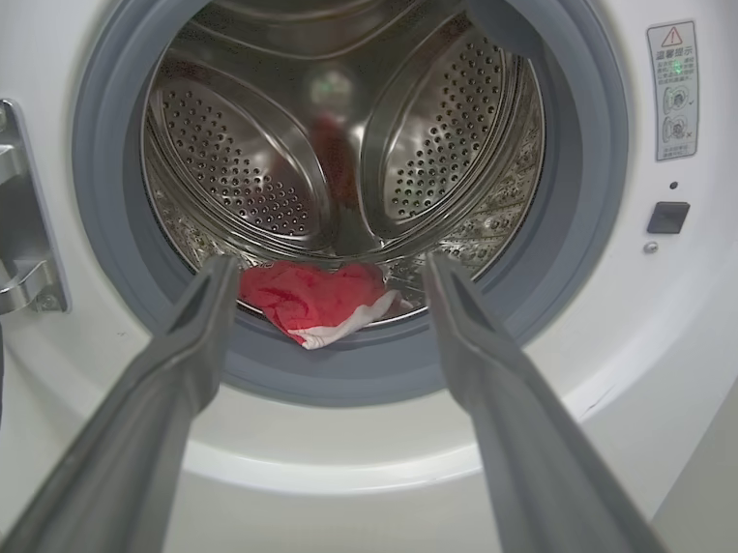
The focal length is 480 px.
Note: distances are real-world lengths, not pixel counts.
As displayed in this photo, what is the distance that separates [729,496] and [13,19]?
3.118ft

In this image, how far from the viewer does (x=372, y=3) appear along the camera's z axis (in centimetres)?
56.8

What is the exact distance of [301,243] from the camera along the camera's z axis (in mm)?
749

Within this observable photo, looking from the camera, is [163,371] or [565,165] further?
[565,165]

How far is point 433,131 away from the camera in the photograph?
2.236 feet

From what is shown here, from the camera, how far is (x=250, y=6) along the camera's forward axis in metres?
0.546

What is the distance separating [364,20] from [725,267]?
0.472 m

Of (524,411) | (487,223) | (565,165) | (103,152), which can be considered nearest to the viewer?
(524,411)

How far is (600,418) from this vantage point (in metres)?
0.394

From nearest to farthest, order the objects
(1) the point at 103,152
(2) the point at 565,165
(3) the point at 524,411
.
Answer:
(3) the point at 524,411 → (1) the point at 103,152 → (2) the point at 565,165

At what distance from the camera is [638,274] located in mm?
348

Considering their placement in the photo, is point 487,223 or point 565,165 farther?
point 487,223

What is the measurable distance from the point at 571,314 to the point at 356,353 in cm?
17.1

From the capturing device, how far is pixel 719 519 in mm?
674

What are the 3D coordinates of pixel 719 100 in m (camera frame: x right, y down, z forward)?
(0.207, -0.104, 0.282)

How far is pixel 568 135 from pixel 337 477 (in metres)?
0.328

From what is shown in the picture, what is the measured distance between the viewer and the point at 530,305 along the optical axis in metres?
0.354

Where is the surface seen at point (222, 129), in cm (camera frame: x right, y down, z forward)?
(-20.5, -20.6, 64.5)

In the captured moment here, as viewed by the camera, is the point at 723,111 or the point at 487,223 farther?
the point at 487,223

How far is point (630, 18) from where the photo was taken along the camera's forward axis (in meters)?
0.254

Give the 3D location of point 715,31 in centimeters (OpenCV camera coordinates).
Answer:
(19.2, -13.5, 25.9)

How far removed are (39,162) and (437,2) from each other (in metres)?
0.510

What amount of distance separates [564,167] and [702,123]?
82mm
